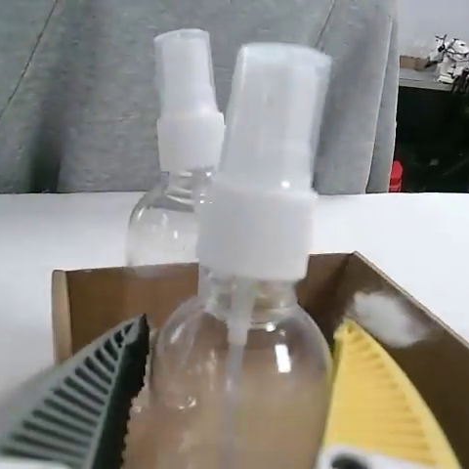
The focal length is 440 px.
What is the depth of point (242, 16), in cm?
32.5
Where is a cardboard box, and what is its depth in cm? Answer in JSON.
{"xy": [454, 378], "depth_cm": 17.1}
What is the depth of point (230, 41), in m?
0.332
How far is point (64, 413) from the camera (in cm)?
8.4
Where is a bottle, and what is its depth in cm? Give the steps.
Pixel: (190, 126)
Opposite edges: (164, 263), (197, 30)
Apparent size = sqrt((197 - 164)^2 + (263 - 30)^2) = 235 px
True size ≈ 7.8 cm
Depth = focal length * true size / apparent size = 440 * 7.8 / 235 = 14.6 cm
